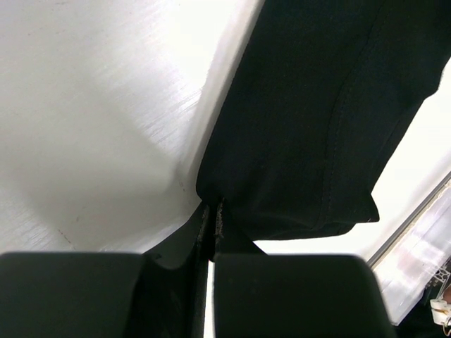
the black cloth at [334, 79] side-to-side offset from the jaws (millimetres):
right by 67
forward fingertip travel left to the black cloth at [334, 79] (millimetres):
58
